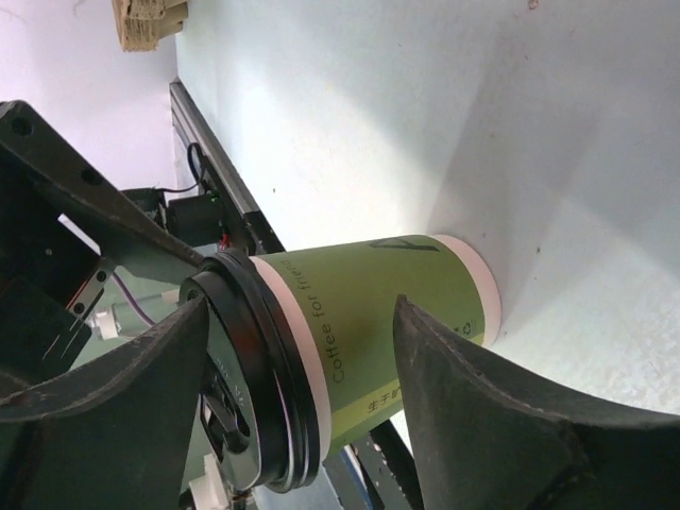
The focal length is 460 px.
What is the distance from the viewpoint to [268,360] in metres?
0.136

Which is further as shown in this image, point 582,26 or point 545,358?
point 545,358

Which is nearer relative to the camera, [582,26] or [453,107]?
[582,26]

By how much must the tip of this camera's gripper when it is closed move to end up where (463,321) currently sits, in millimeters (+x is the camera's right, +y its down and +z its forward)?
(62, 9, 35)

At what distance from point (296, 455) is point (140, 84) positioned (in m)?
0.740

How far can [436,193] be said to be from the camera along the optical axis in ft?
0.728

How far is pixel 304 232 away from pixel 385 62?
16.8 cm

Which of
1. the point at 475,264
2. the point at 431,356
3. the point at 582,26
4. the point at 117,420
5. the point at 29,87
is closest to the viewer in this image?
the point at 117,420

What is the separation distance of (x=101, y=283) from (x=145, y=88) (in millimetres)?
604

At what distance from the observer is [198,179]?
23.07 inches

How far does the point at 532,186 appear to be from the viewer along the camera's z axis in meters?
0.174

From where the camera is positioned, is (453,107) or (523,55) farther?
(453,107)

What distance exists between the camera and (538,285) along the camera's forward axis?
0.181 meters

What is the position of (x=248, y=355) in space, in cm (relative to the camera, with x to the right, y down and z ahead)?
(-2.7, 3.0, 13.5)

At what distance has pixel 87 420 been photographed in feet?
0.206

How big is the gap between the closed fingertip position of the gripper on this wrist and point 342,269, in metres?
0.023

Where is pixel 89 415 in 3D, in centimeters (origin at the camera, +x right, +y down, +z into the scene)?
(-3.6, 2.3, 6.3)

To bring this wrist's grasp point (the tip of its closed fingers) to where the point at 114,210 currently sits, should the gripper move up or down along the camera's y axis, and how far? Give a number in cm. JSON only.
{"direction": "up", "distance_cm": 3.6}

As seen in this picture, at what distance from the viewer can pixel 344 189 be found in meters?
0.299

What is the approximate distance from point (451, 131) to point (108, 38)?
2.136ft

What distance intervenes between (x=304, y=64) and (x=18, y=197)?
7.86 inches

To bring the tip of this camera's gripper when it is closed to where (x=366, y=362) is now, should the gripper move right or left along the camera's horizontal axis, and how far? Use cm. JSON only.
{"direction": "right", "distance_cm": 2.2}

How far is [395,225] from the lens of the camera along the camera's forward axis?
257 millimetres

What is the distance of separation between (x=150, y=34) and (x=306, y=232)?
0.362m

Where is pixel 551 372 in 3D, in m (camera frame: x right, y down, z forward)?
(0.082, 0.046, 0.184)

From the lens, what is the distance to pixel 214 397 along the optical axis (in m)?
0.161

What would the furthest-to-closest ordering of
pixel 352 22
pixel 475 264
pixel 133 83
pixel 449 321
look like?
pixel 133 83 → pixel 352 22 → pixel 475 264 → pixel 449 321
